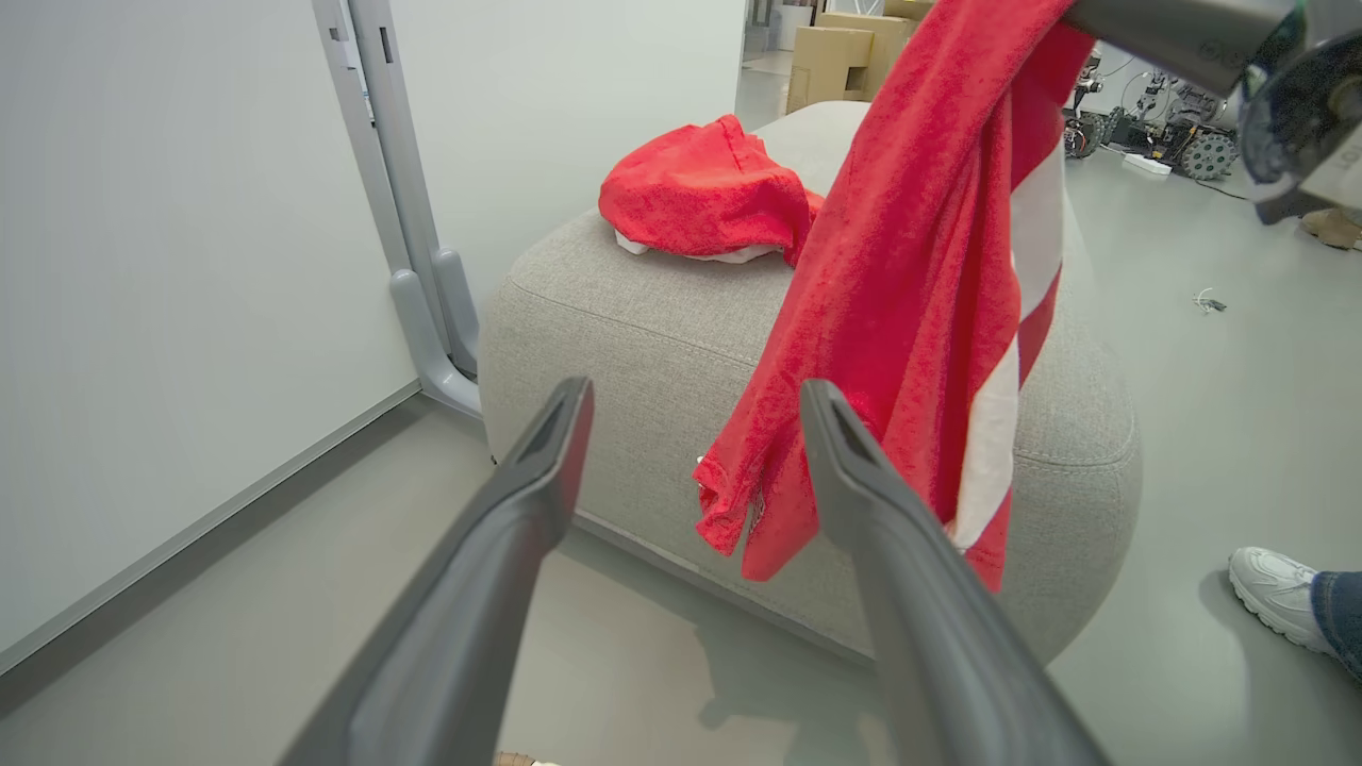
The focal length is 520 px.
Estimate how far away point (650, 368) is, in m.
0.399
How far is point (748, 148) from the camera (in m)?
0.446
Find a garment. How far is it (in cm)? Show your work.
Position in the image: (915, 317)
Edge pixels: (797, 267), (1050, 316)
Size in pixels = √((1050 - 797)² + (316 - 267)²) = 258 px
Actual size ≈ 10.0 cm
Depth = focal length · actual size / size in pixels = 520 · 10.0 / 258 = 20.2 cm
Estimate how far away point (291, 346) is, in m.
0.555
